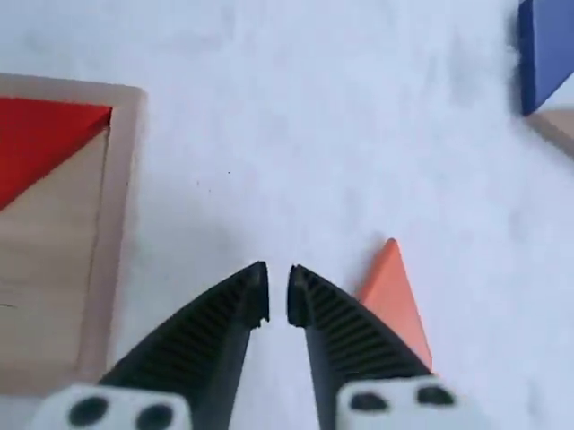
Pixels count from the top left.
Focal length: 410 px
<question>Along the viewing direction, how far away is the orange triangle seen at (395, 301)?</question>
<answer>16.1 cm.</answer>
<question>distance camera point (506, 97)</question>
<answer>17.3 cm.</answer>
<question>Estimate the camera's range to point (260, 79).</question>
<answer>17.8 cm.</answer>
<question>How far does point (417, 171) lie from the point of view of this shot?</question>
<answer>17.2 cm.</answer>
